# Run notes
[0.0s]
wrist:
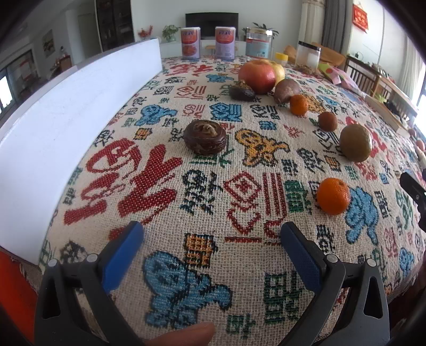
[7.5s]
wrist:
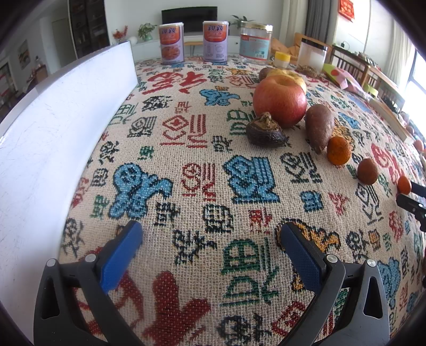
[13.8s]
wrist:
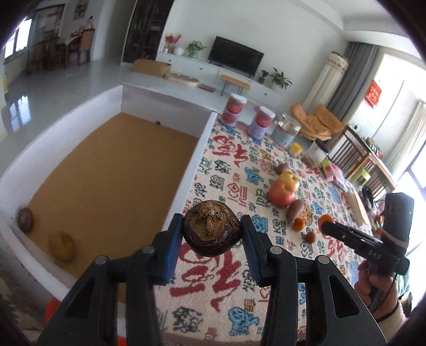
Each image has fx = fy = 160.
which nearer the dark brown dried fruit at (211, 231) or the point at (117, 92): dark brown dried fruit at (211, 231)
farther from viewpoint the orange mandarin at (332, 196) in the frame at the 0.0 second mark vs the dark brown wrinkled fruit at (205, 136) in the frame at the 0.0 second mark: dark brown wrinkled fruit
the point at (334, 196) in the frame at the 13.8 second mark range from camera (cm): 55
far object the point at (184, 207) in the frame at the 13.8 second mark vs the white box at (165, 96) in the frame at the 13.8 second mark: white box at (165, 96) in the frame at the 13.8 second mark
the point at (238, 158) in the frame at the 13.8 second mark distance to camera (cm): 49
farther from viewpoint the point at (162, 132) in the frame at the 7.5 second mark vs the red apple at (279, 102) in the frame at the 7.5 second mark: point at (162, 132) in the frame at the 7.5 second mark
